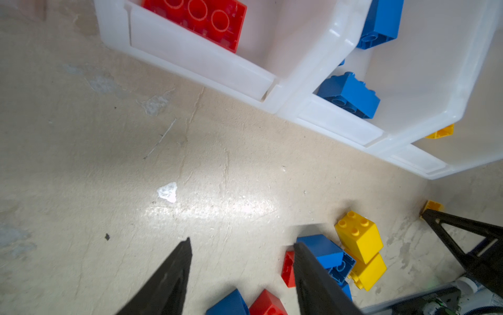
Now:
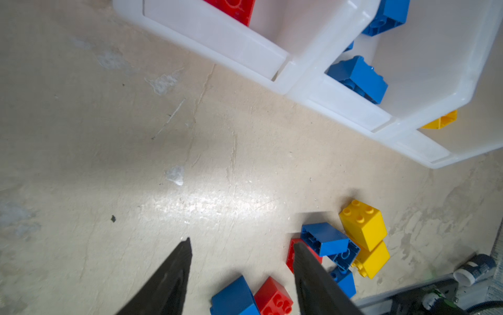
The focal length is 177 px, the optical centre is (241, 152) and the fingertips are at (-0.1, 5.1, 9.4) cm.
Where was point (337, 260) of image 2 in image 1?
[332, 273]
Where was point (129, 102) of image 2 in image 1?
[121, 124]
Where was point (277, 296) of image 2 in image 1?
[271, 310]
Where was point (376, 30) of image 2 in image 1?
[369, 44]
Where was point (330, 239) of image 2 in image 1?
[325, 252]
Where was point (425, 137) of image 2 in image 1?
[420, 150]
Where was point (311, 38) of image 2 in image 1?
[297, 63]
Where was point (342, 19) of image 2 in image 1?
[325, 46]
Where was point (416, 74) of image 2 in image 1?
[408, 90]
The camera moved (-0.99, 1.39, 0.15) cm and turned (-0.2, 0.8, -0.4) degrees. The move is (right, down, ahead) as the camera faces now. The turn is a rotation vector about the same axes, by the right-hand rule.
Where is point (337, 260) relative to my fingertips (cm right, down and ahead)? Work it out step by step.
Same point in image 1: (332, 273)
Lens distortion: small, but non-square pixels can throw off triangulation
Estimated depth ≈ 21.1 cm
Right of the camera ≈ 11.6 cm
Down from the camera ≈ 12.2 cm
From the fingertips = (right, down, depth) − fingertips = (11.6, 12.2, 21.1) − (-0.1, 5.1, 9.4) = (11.7, 7.1, 11.7) cm
Is that point where the fingertips would close? no
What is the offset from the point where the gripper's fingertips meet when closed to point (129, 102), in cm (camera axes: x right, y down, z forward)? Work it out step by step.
Same point in image 1: (121, 124)
Lens distortion: small
Without the rotation = (121, 124) rotated by (0.2, -0.8, 0.4) degrees = (117, 122)
Disparity in y = 122 − 102 = 20 px
Pixels from centre = 122 − 152 = -30 px
Depth = (focal length × move down − pixels from centre × move ahead) / disparity = (177 × 1.39 − (-30) × 0.15) / 20 = (246.03 − (-4.5)) / 20 = 250.53 / 20 = 12.5 cm
Right of the camera ≈ -7.9 cm
Down from the camera ≈ -3.3 cm
From the fingertips = (right, down, depth) − fingertips = (-7.9, -3.3, 12.5) − (-0.1, 5.1, 9.4) = (-7.8, -8.4, 3.1) cm
Is that point where the fingertips would close? no
